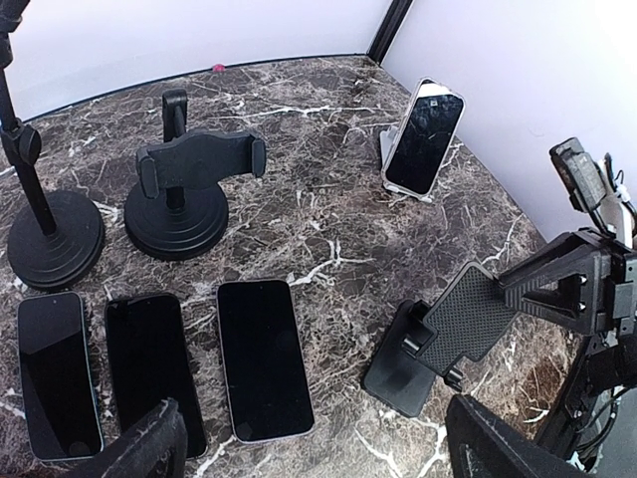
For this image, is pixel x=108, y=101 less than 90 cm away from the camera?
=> Yes
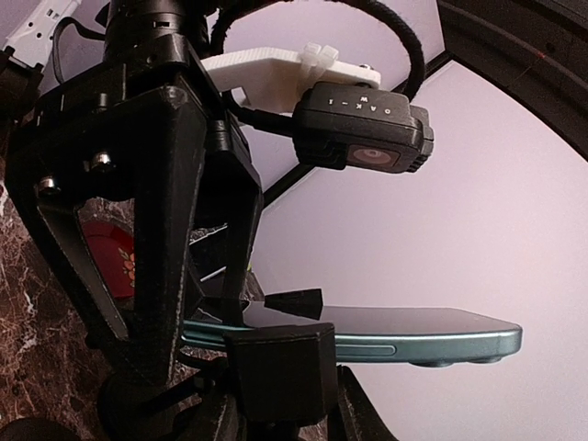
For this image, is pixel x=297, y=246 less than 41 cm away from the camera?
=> No
